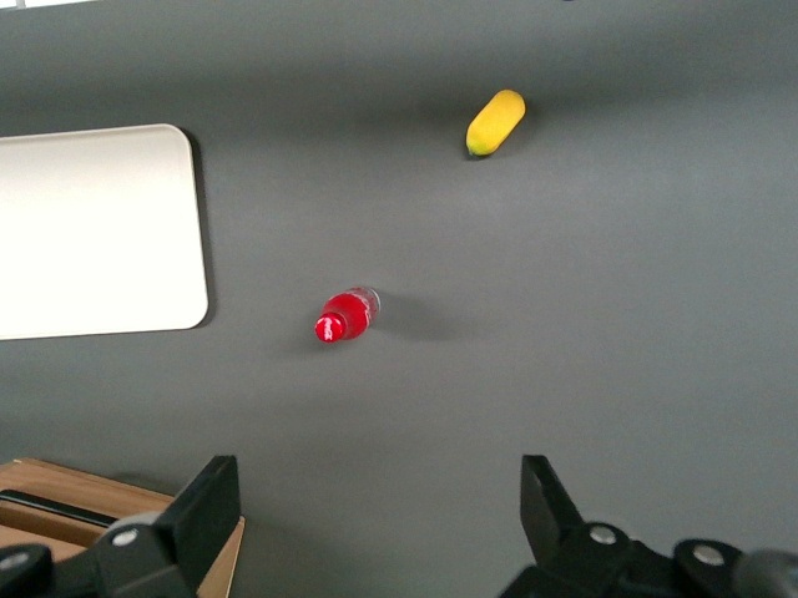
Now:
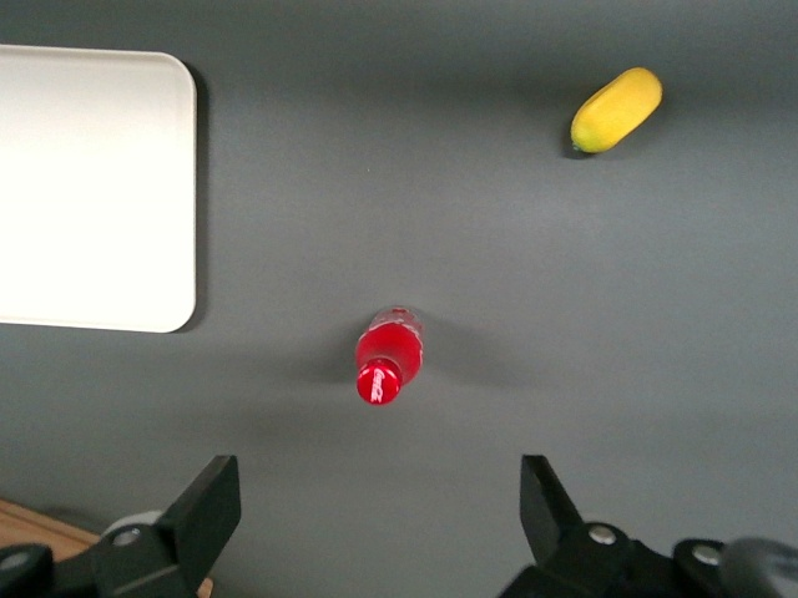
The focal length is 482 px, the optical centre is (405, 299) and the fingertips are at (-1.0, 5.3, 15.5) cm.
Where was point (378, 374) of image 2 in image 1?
[327, 321]
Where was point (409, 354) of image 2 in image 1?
[356, 312]
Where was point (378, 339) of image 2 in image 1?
[331, 303]
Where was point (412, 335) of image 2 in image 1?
[359, 301]
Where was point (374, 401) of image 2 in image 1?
[328, 340]
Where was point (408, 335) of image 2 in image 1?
[356, 301]
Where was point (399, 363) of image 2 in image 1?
[345, 316]
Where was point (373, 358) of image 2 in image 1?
[325, 313]
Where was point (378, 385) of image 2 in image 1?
[328, 328]
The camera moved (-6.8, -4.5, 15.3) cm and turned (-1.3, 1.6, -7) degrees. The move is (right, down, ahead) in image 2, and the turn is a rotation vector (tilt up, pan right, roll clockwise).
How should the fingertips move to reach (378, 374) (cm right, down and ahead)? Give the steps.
In image 1: (327, 321)
Lens distortion: small
Without the rotation = (327, 321) rotated by (1.3, -1.6, 7) degrees = (312, 300)
Disparity in y = 300 − 374 = -74 px
Pixels from centre = 300 − 299 = 1 px
Depth = (focal length × move down − pixels from centre × move ahead) / disparity = (482 × (-4.5) − 1 × 15.3) / (-74) = (-2169 − 15.3) / (-74) = -2184.3 / (-74) = 29.5 cm
Right of the camera = (x − centre x) × depth / focal length = (378 − 405) × 29.5 / 482 = -1.7 cm
Down from the camera = (y − centre y) × depth / focal length = (374 − 299) × 29.5 / 482 = 4.6 cm
From the fingertips = (right, down, depth) − fingertips = (-1.7, 4.6, 29.5) − (-1.0, 5.3, 15.5) = (-0.7, -0.7, 14.0) cm
Between the fingers? no
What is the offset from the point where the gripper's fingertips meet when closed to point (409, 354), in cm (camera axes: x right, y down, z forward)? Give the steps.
In image 1: (356, 312)
Lens distortion: small
Without the rotation = (356, 312) rotated by (1.3, -1.6, 7) degrees = (342, 294)
Disparity in x = 342 − 409 = -67 px
Pixels from centre = 342 − 405 = -63 px
Depth = (focal length × move right − pixels from centre × move ahead) / disparity = (482 × (-6.8) − (-63) × 15.3) / (-67) = (-3277.6 − (-963.9)) / (-67) = -2313.7 / (-67) = 34.5 cm
Right of the camera = (x − centre x) × depth / focal length = (409 − 405) × 34.5 / 482 = 0.3 cm
Down from the camera = (y − centre y) × depth / focal length = (354 − 299) × 34.5 / 482 = 3.9 cm
From the fingertips = (right, down, depth) − fingertips = (0.3, 3.9, 34.5) − (-1.0, 5.3, 15.5) = (1.3, -1.4, 19.0) cm
Between the fingers? no
